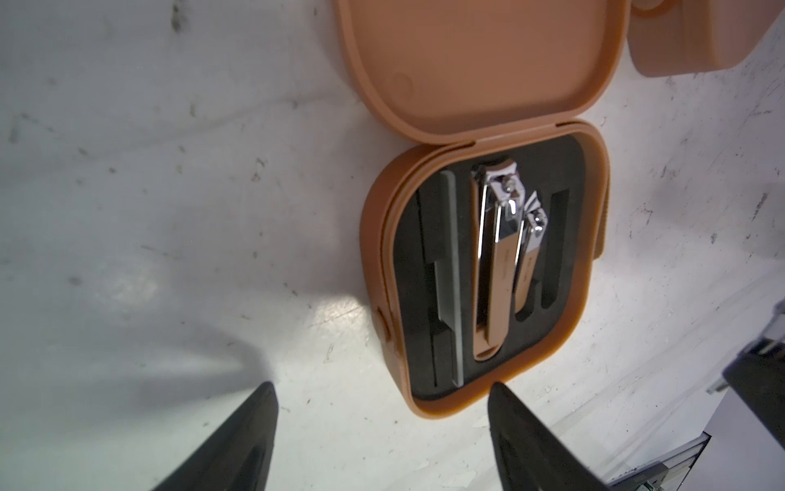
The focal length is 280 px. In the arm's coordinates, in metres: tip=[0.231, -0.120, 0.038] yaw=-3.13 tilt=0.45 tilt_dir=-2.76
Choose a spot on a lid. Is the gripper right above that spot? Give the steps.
Lid: pixel (462, 70)
Spot straight below the gripper: (362, 351)
Gap right in the picture ≈ 0.032 m
Gap up in the picture ≈ 0.099 m
Picture right, in the arm's axes = (cos(yaw), sin(yaw)) = (cos(-3.13), sin(-3.13)) = (-1.000, -0.012)
Picture up, in the arm's axes = (-sin(yaw), cos(yaw)) = (0.012, -1.000)
Move = gap right * picture right + gap up * picture up = 0.032 * (-1.000, -0.012) + 0.099 * (0.012, -1.000) = (-0.031, -0.099) m
New position = tip + move = (0.231, -0.120) + (-0.031, -0.099) = (0.200, -0.219) m
Length of the move = sqrt((-0.031)^2 + (-0.099)^2) = 0.104 m
Lined up (within 0.02 m)? 0.104 >= 0.02, so no
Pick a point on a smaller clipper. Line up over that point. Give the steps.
Smaller clipper: pixel (535, 219)
Spot straight below the gripper: (362, 351)
Gap right in the picture ≈ 0.071 m
Gap up in the picture ≈ 0.050 m
Picture right, in the arm's axes = (cos(yaw), sin(yaw)) = (cos(-3.13), sin(-3.13)) = (-1.000, -0.012)
Picture up, in the arm's axes = (-sin(yaw), cos(yaw)) = (0.012, -1.000)
Move = gap right * picture right + gap up * picture up = 0.071 * (-1.000, -0.012) + 0.050 * (0.012, -1.000) = (-0.070, -0.051) m
New position = tip + move = (0.231, -0.120) + (-0.070, -0.051) = (0.161, -0.171) m
Length of the move = sqrt((-0.070)^2 + (-0.051)^2) = 0.087 m
Lined up to begin with (within 0.02 m)? 0.087 >= 0.02, so no
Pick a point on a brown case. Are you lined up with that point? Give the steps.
Brown case: pixel (423, 52)
Spot straight below the gripper: (362, 351)
Gap right in the picture ≈ 0.018 m
Gap up in the picture ≈ 0.102 m
Picture right, in the arm's axes = (cos(yaw), sin(yaw)) = (cos(-3.13), sin(-3.13)) = (-1.000, -0.012)
Picture up, in the arm's axes = (-sin(yaw), cos(yaw)) = (0.012, -1.000)
Move = gap right * picture right + gap up * picture up = 0.018 * (-1.000, -0.012) + 0.102 * (0.012, -1.000) = (-0.017, -0.102) m
New position = tip + move = (0.231, -0.120) + (-0.017, -0.102) = (0.214, -0.222) m
Length of the move = sqrt((-0.017)^2 + (-0.102)^2) = 0.103 m
Lined up (within 0.02 m)? 0.103 >= 0.02, so no
